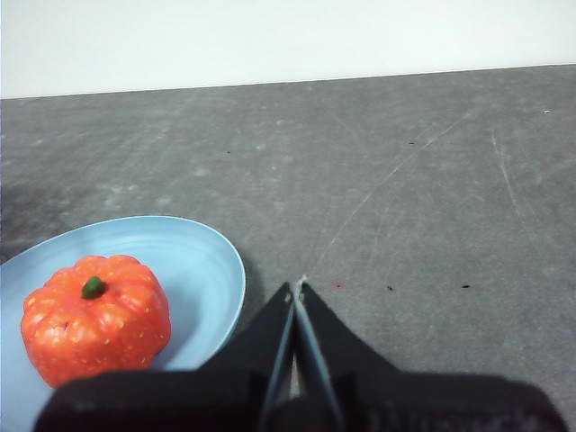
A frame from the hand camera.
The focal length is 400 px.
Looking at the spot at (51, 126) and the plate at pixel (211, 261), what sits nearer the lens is the plate at pixel (211, 261).
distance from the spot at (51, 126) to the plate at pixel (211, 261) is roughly 18.6 inches
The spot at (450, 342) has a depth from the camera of 9.9 inches.
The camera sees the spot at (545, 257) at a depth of 12.1 inches.
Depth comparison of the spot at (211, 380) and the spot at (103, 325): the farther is the spot at (103, 325).
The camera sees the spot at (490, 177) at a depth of 16.0 inches.
